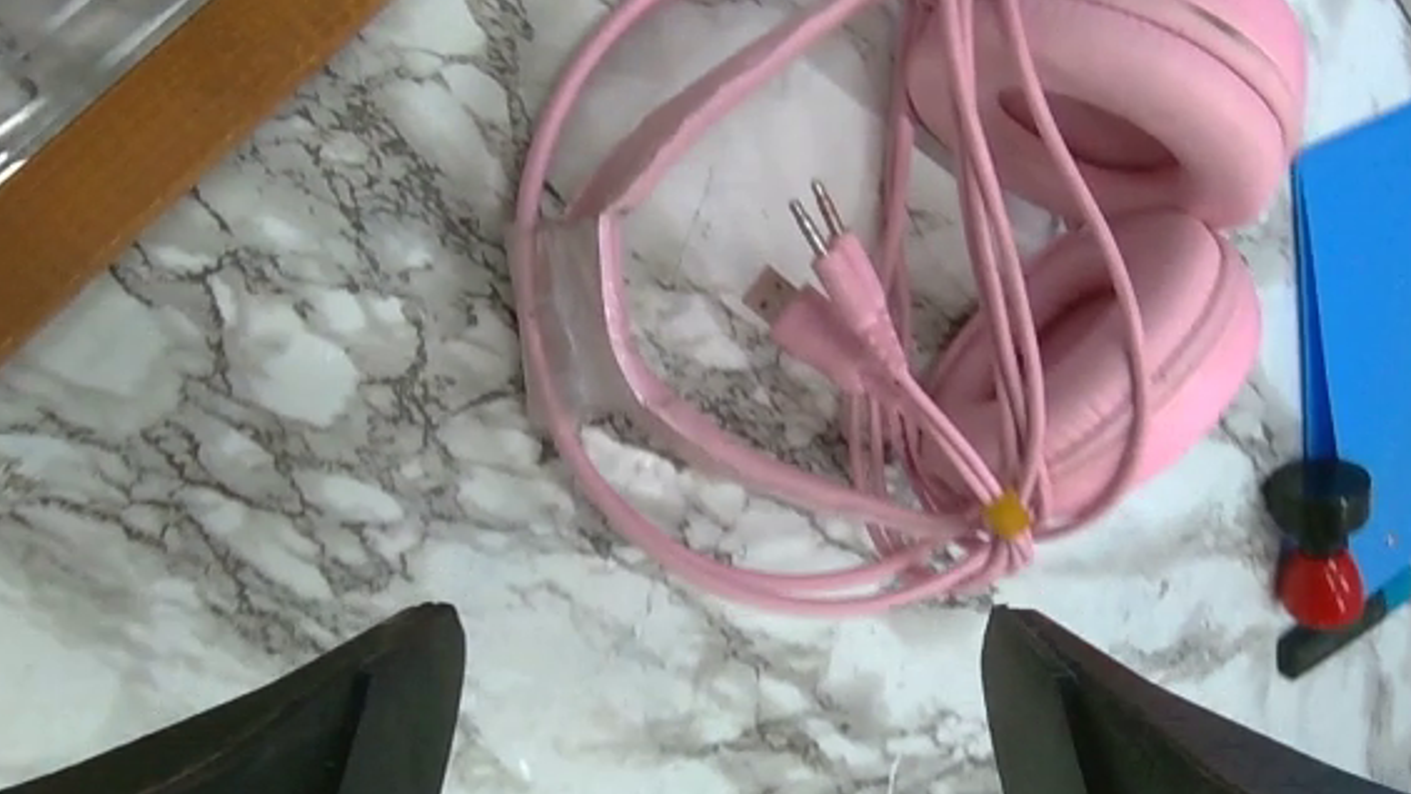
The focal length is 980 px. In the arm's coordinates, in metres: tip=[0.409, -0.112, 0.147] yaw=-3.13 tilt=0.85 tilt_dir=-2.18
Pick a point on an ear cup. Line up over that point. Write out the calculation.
Ear cup: at (1189, 275)
Where the gripper would land: (464, 487)
Offset right in the image ≈ 0.163 m
Offset up in the image ≈ 0.054 m
Image right, in the arm's axes = (cos(yaw), sin(yaw)) = (cos(-3.13), sin(-3.13)) = (-1.000, -0.012)
Image up, in the arm's axes = (-sin(yaw), cos(yaw)) = (0.012, -1.000)
Move = offset right * image right + offset up * image up = 0.163 * (-1.000, -0.012) + 0.054 * (0.012, -1.000) = (-0.162, -0.056) m
Target = tip + move = (0.409, -0.112) + (-0.162, -0.056) = (0.247, -0.168) m
Distance to move = sqrt((-0.162)^2 + (-0.056)^2) = 0.171 m
Lined up before moving (within 0.02 m)? 0.171 >= 0.02, so no
